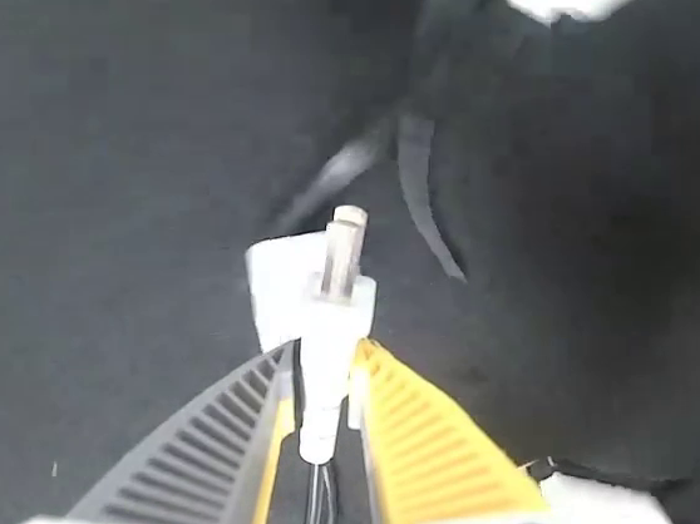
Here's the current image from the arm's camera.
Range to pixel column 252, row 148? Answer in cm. Somewhere near 18.8 cm.
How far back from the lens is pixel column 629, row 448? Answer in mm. About 250 mm from the camera.
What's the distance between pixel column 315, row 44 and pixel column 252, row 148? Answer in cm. They're about 3.8 cm apart.
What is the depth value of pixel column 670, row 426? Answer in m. Maybe 0.245 m.
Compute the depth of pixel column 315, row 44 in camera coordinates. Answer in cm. About 17.5 cm.
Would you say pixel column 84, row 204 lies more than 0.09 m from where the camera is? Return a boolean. true
